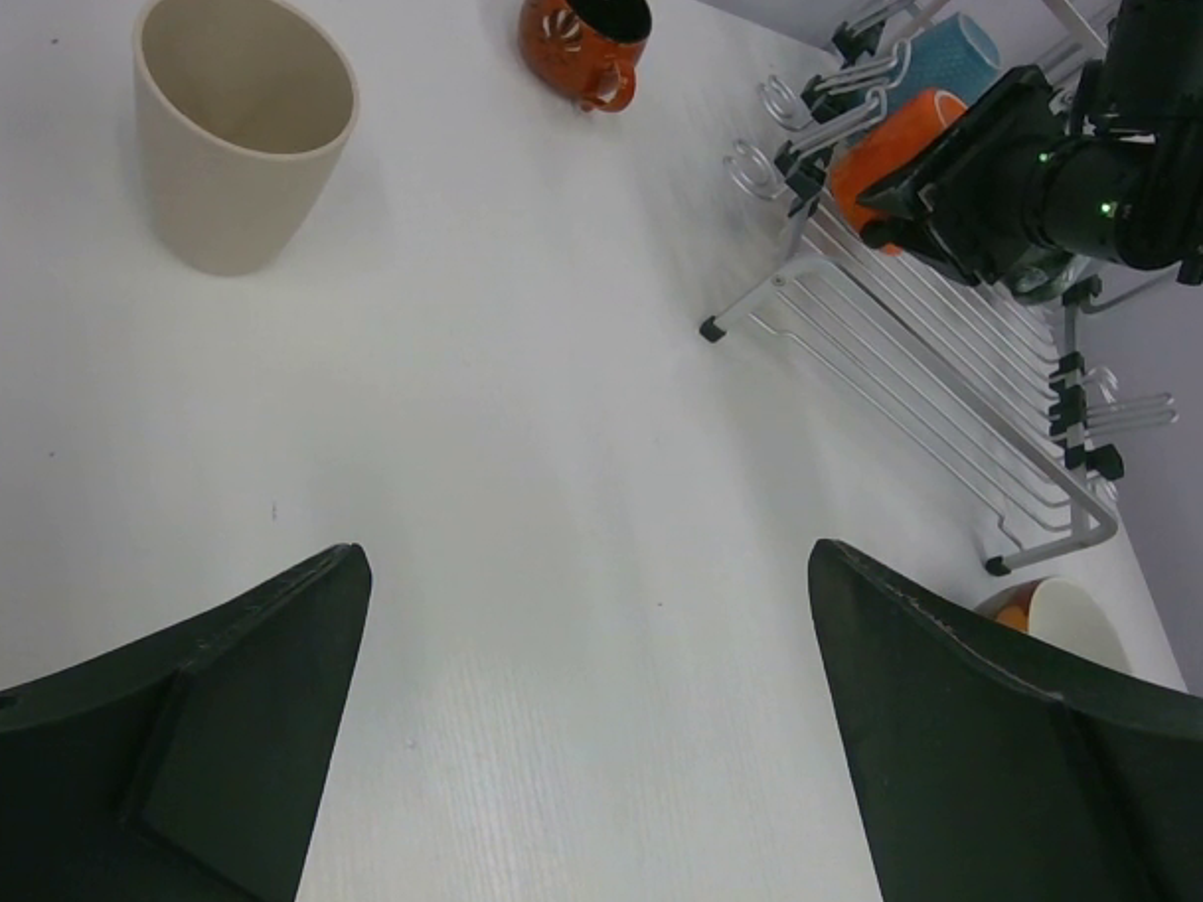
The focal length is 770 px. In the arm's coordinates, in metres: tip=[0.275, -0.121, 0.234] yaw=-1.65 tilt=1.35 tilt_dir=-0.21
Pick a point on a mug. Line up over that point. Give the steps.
Mug: at (581, 36)
Going straight down, the gripper lands at: (330, 702)
Error right in the image ≈ 0.078 m
Error up in the image ≈ 0.389 m
Image right, in the arm's axes = (cos(yaw), sin(yaw)) = (cos(-1.65), sin(-1.65)) = (-0.079, -0.997)
Image up, in the arm's axes = (-sin(yaw), cos(yaw)) = (0.997, -0.079)
Move = error right * image right + error up * image up = 0.078 * (-0.079, -0.997) + 0.389 * (0.997, -0.079) = (0.382, -0.108) m
Goal = tip + move = (0.275, -0.121) + (0.382, -0.108) = (0.657, -0.229) m
Length of the move = sqrt(0.382^2 + (-0.108)^2) = 0.397 m
Already lined up (within 0.02 m)? 0.397 >= 0.02, so no
